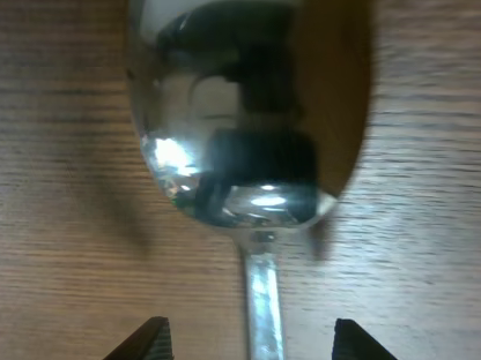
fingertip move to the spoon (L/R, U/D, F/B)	Right by 0.0 cm, then up by 6.6 cm, then forward by 0.1 cm.
